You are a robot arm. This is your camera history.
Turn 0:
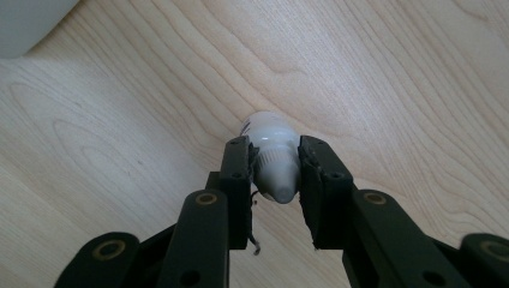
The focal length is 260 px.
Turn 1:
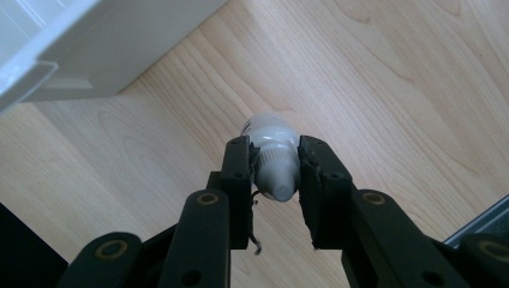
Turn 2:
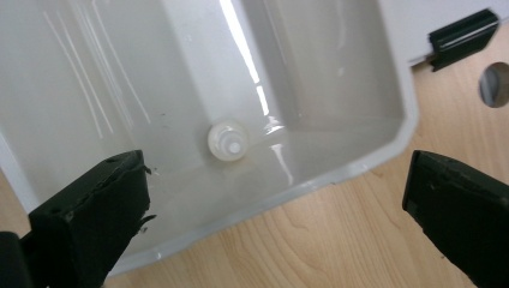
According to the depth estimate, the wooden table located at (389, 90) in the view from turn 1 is 0.225 m from the camera.
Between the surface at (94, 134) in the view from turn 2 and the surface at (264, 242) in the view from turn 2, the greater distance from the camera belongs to the surface at (264, 242) in the view from turn 2.
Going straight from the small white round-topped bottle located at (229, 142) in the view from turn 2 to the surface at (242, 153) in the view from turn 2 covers 0.016 m.
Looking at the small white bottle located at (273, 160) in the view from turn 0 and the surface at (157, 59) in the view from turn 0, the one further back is the surface at (157, 59) in the view from turn 0.
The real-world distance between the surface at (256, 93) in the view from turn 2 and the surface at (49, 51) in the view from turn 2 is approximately 0.168 m.
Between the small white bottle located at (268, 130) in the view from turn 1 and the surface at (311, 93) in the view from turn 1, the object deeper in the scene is the surface at (311, 93) in the view from turn 1.
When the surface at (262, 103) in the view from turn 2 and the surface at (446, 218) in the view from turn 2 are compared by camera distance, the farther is the surface at (262, 103) in the view from turn 2.
